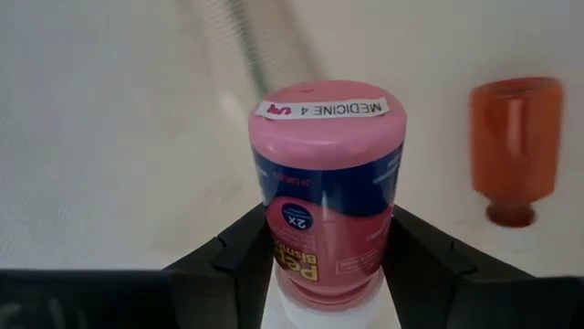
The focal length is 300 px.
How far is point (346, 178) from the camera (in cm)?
6.5
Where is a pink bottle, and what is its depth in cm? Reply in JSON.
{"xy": [327, 124], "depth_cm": 6.7}
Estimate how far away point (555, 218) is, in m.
0.19
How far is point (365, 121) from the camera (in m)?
0.07
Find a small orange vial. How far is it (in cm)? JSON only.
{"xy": [516, 105], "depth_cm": 16.6}
